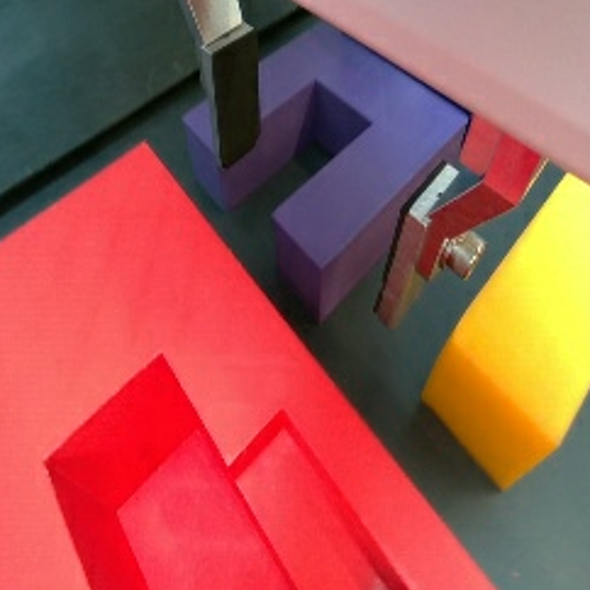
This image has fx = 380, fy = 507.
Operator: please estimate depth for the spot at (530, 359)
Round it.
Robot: Approximately 12 centimetres.
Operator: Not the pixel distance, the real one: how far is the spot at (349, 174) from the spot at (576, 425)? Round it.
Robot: Roughly 12 centimetres.
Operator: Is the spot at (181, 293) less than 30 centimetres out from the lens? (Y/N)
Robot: Y
